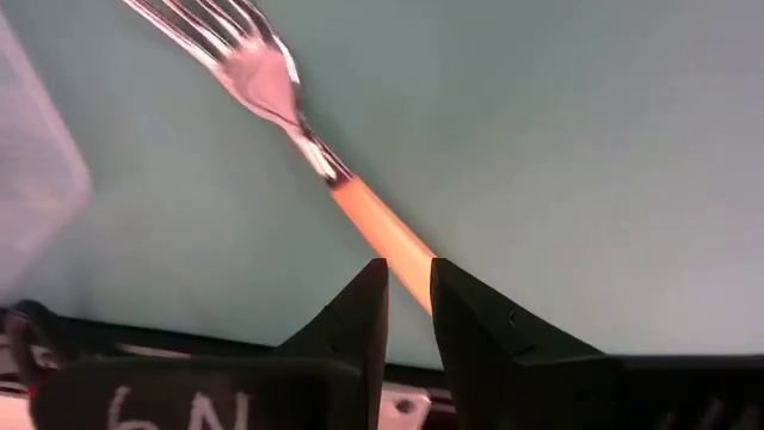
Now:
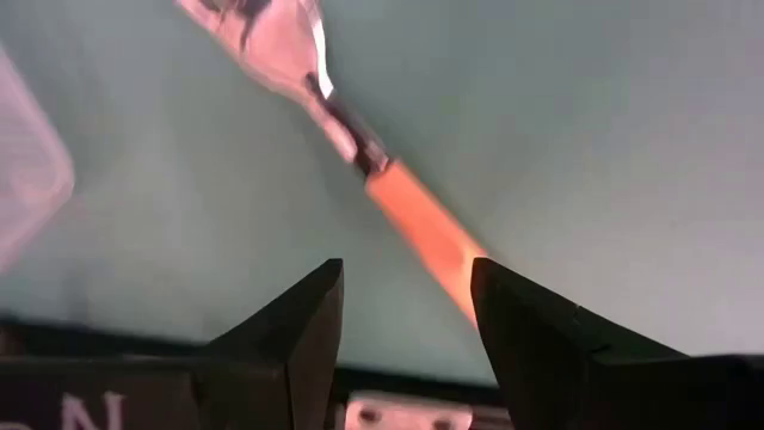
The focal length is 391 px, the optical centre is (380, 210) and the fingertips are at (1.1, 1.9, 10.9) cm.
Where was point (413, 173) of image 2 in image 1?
[370, 187]
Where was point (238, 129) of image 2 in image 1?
[229, 149]
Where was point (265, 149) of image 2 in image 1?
[251, 166]
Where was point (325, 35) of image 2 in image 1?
[300, 81]
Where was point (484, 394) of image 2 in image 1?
[437, 378]
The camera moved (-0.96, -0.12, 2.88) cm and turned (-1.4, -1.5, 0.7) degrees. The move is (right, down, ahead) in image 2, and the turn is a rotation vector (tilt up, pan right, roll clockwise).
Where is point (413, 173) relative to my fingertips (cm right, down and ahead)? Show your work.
Match in image 1: (370, 187)
Lens distortion: small
Without the rotation = (370, 187) rotated by (1.4, 1.5, -0.7) degrees = (380, 177)
Shift in x = 380 − 413 = -33 px
Pixels from centre = 380 − 380 = 0 px
Depth = (focal length × move right − pixels from centre × move ahead) / shift = (391 × (-0.96) − 0 × 2.88) / (-33) = (-375.36 − 0) / (-33) = -375.36 / (-33) = 11.4 cm
Right of the camera = (x − centre x) × depth / focal length = (413 − 380) × 11.4 / 391 = 1.0 cm
Down from the camera = (y − centre y) × depth / focal length = (173 − 210) × 11.4 / 391 = -1.1 cm
From the fingertips = (right, down, depth) − fingertips = (1.0, -1.1, 11.4) − (1.1, 1.9, 10.9) = (-0.1, -3.0, 0.5) cm
Between the fingers? no
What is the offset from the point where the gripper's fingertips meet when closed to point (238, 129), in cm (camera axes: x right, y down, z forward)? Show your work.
Match in image 1: (229, 149)
Lens distortion: small
Without the rotation = (229, 149) rotated by (1.4, 1.5, -0.7) degrees = (239, 142)
Shift in y = 142 − 129 = 13 px
Pixels from centre = 142 − 210 = -68 px
Depth = (focal length × move down − pixels from centre × move ahead) / shift = (391 × (-0.12) − (-68) × 2.88) / 13 = (-46.92 − (-195.84)) / 13 = 148.92 / 13 = 11.5 cm
Right of the camera = (x − centre x) × depth / focal length = (238 − 380) × 11.5 / 391 = -4.2 cm
Down from the camera = (y − centre y) × depth / focal length = (129 − 210) × 11.5 / 391 = -2.4 cm
From the fingertips = (right, down, depth) − fingertips = (-4.2, -2.4, 11.5) − (1.1, 1.9, 10.9) = (-5.3, -4.3, 0.6) cm
Between the fingers? no
